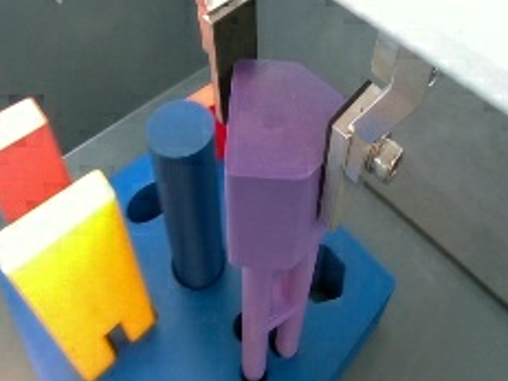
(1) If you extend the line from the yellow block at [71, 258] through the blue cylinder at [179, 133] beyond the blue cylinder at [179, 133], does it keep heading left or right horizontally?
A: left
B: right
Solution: B: right
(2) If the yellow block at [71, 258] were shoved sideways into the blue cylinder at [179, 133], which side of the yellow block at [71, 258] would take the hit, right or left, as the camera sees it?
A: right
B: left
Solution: A: right
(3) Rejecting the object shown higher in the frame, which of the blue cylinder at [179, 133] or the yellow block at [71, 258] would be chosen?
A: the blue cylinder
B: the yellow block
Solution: B: the yellow block
